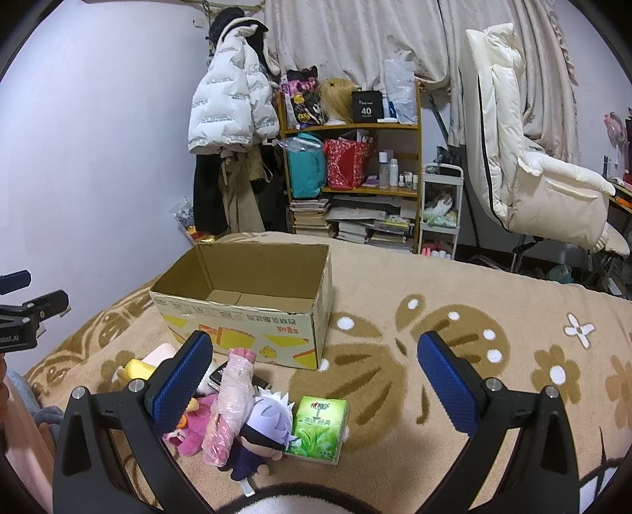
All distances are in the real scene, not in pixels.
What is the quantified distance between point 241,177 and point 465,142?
45.19 inches

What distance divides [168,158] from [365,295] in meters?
1.33

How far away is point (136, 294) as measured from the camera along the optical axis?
49.3 centimetres

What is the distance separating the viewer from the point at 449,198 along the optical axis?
39.17 inches

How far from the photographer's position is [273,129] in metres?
1.05

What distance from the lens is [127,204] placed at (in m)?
0.98

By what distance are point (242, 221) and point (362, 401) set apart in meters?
1.22

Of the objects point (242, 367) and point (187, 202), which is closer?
point (242, 367)

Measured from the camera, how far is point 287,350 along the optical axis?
0.930ft

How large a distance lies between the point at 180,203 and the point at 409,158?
4.320 ft

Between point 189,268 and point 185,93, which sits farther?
point 185,93

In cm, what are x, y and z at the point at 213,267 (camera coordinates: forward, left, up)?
(42.2, 18.7, -1.1)

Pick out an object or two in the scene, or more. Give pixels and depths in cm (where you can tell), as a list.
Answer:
- green tissue pack (318, 429): 20.3 cm
- white-haired doll (265, 423): 19.1 cm
- white padded chair (529, 158)
- pink strawberry plush (195, 431): 18.8 cm

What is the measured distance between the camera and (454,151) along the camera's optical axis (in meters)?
0.86

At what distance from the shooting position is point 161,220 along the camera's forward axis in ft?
3.86

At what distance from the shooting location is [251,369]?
232 mm

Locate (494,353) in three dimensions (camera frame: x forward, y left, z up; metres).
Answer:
(0.268, -0.262, -0.133)

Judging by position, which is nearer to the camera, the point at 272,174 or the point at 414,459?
the point at 414,459
